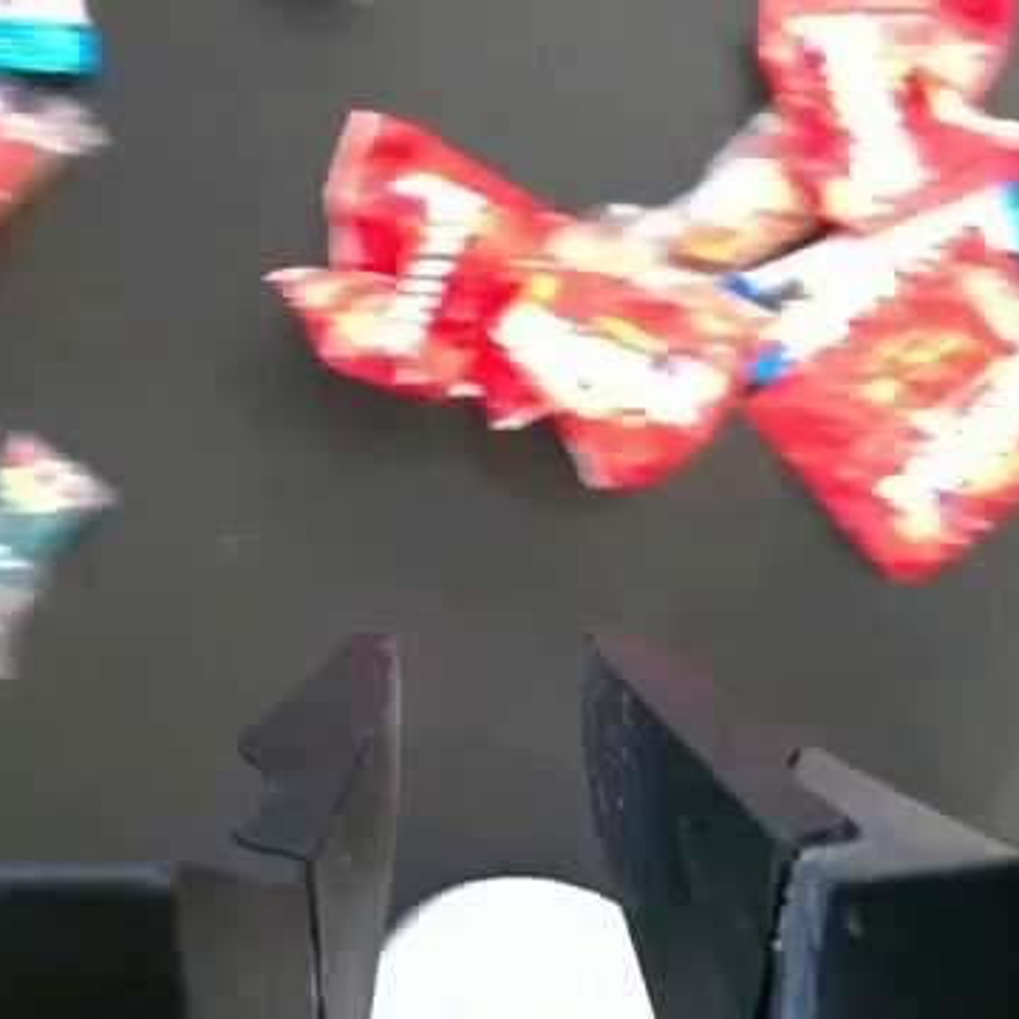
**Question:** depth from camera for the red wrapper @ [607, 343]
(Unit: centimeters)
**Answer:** 26.9

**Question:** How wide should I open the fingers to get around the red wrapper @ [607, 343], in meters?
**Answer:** 0.071

